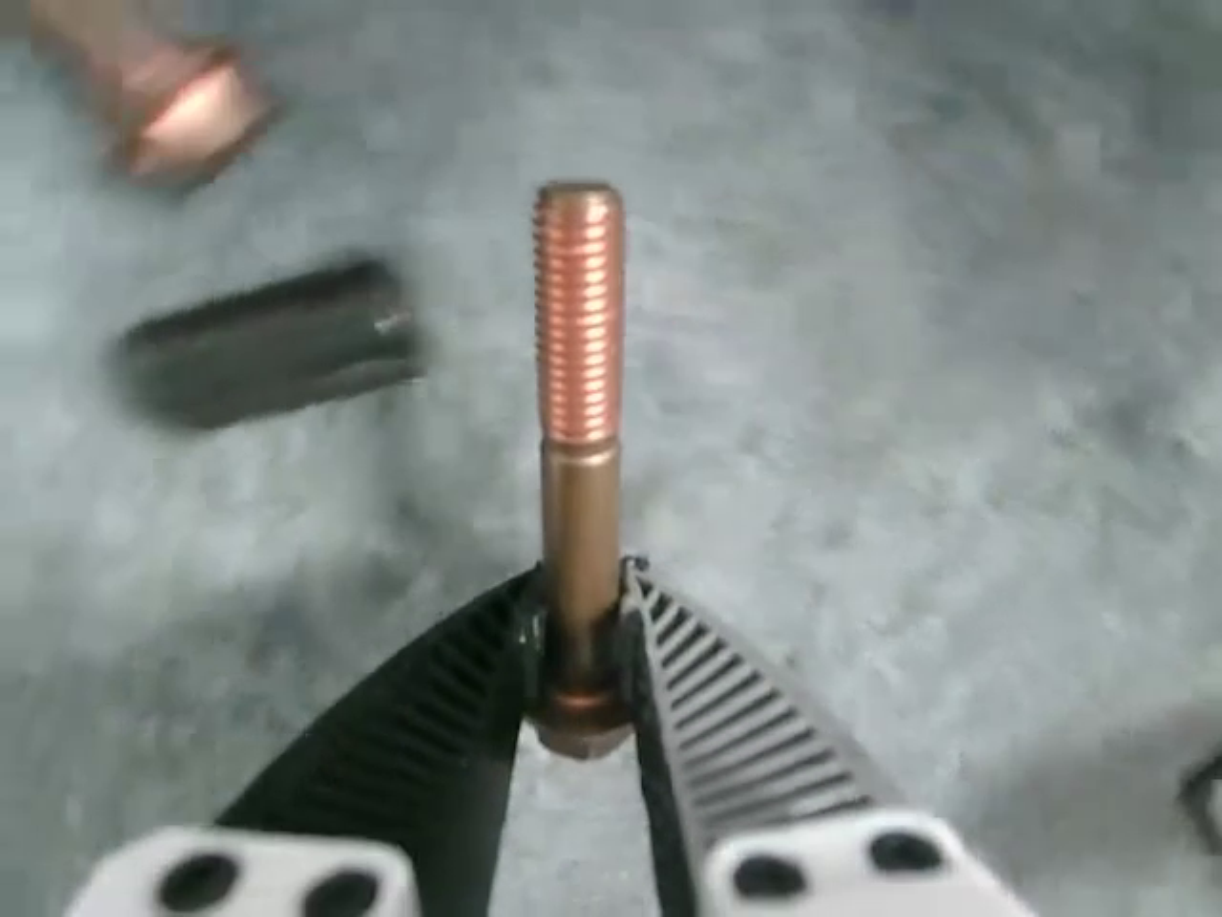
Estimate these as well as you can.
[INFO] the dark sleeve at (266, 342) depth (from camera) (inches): 4.9
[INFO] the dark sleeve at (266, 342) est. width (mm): 19
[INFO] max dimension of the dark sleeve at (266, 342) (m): 0.045
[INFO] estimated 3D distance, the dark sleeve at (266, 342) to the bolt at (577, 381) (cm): 5.2
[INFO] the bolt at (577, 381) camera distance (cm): 10.3
